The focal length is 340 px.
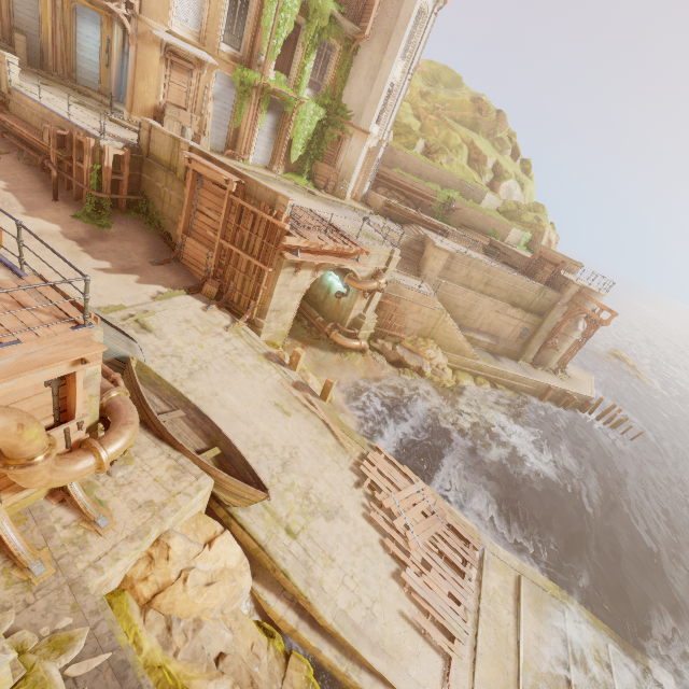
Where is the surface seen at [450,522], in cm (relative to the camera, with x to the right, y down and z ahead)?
(395, 664, 1284)

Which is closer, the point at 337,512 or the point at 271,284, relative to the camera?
the point at 337,512

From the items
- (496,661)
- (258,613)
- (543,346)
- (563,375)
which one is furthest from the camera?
(563,375)

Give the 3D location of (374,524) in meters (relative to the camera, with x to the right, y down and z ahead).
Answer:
(0.97, 5.90, 11.27)

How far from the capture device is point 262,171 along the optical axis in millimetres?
21172

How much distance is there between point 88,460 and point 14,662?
274cm

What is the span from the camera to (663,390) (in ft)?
161

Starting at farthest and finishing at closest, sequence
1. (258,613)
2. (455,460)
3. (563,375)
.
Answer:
(563,375), (455,460), (258,613)

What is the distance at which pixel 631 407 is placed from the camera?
3716 centimetres

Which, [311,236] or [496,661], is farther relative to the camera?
[311,236]

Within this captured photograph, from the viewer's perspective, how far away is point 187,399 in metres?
10.2

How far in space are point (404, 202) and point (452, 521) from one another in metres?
23.6

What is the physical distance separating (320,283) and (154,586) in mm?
16616

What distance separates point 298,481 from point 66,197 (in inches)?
611

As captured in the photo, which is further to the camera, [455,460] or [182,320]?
[455,460]

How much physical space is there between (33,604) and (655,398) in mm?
58503

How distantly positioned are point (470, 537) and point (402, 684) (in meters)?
5.74

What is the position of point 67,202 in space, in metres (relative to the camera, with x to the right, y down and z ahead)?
(-11.83, -6.04, 14.70)

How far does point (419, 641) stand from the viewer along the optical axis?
9.34 meters

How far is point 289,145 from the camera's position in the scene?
2275 centimetres

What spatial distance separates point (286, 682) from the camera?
7.60 m

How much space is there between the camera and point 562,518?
697 inches

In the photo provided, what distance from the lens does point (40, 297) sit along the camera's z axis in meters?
6.09
